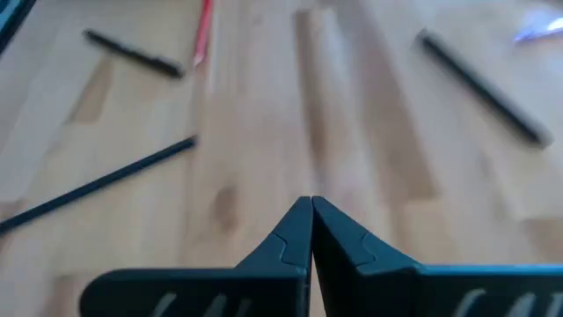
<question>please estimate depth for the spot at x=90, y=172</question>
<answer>Roughly 0.224 meters</answer>
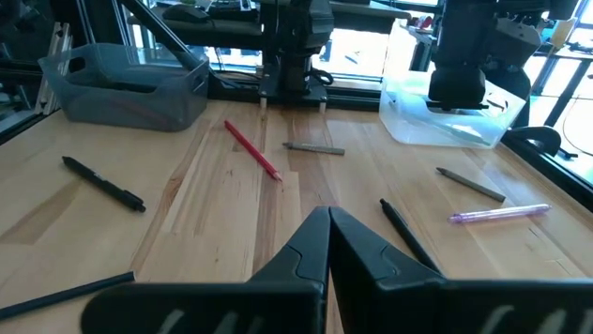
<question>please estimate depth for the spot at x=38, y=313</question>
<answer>Roughly 0.208 meters</answer>
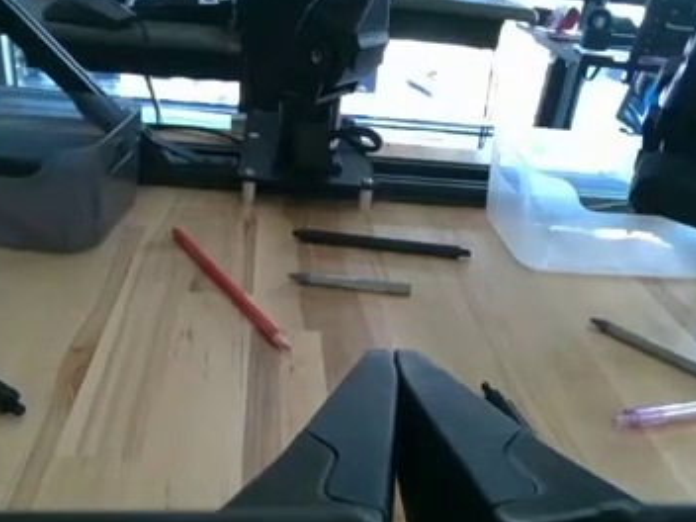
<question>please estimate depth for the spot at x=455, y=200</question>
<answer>Roughly 0.628 meters</answer>
